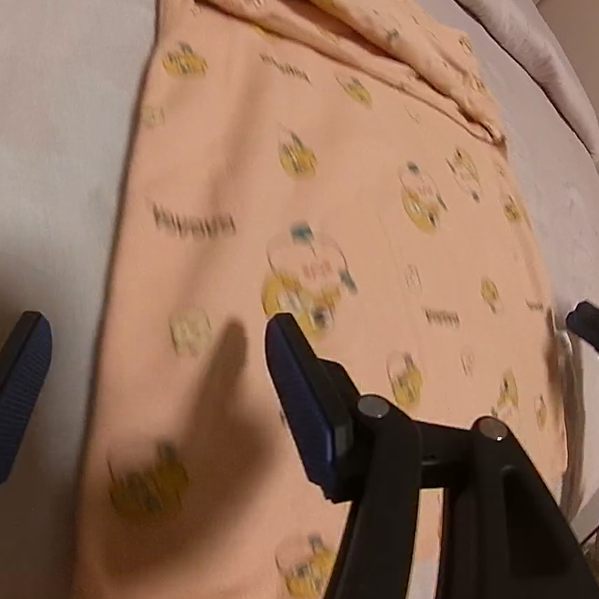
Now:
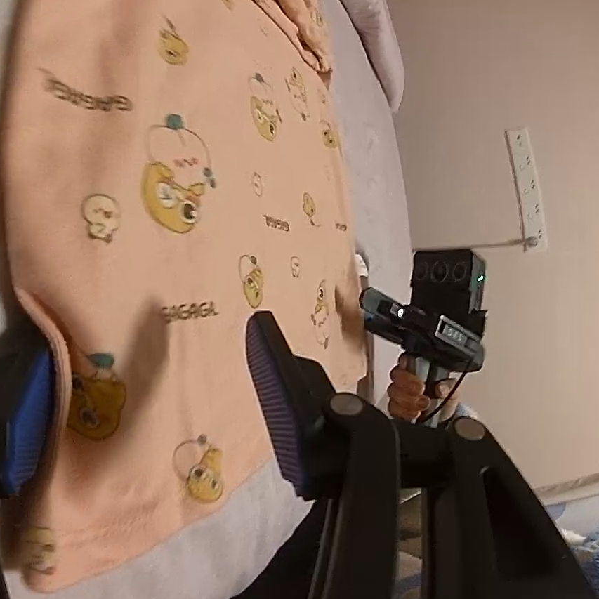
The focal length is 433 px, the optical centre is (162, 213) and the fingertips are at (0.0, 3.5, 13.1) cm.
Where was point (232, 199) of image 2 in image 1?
[377, 299]
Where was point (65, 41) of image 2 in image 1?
[172, 185]
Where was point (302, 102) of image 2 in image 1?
[472, 181]
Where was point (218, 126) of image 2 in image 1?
[358, 227]
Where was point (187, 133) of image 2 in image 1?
[319, 241]
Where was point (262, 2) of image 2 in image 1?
[408, 86]
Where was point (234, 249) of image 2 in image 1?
[380, 350]
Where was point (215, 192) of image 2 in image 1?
[354, 294]
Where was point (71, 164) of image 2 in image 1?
[178, 290]
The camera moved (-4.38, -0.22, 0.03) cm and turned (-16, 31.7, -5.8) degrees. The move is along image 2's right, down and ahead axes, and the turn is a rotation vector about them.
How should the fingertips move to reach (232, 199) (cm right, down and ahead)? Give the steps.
In image 1: (377, 299)
Lens distortion: too large to triangulate
Depth by eye ≈ 18.2 cm
Right of the camera = (x − centre x) × depth ÷ focal length = (232 − 162) × 18.2 ÷ 433 = 2.9 cm
Down from the camera = (y − centre y) × depth ÷ focal length = (199 − 213) × 18.2 ÷ 433 = -0.6 cm
Offset = (right, down, depth) − fingertips = (2.9, -0.6, 18.2) − (0.0, 3.5, 13.1) = (2.9, -4.1, 5.1) cm
Between the fingers? no
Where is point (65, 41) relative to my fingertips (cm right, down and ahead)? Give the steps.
In image 1: (172, 185)
Lens distortion: significant, but it mostly cancels in the depth
Corrected for the turn = (172, 185) rotated by (16, -31.7, 5.8) degrees = (-91, 26)
Parallax in x = -91 − 65 = -156 px
Pixels from centre = -91 − 162 = -253 px
Depth = (focal length × move right − pixels from centre × move ahead) ÷ parallax = (433 × (-4.38) − (-253) × 0.03) ÷ (-156) = (-1896.54 − (-7.59)) ÷ (-156) = -1888.95 ÷ (-156) = 12.1 cm
Right of the camera ≈ -2.9 cm
Down from the camera ≈ -5.2 cm
Offset = (right, down, depth) − fingertips = (-2.9, -5.2, 12.1) − (0.0, 3.5, 13.1) = (-2.9, -8.7, -1.0) cm
Between the fingers? no
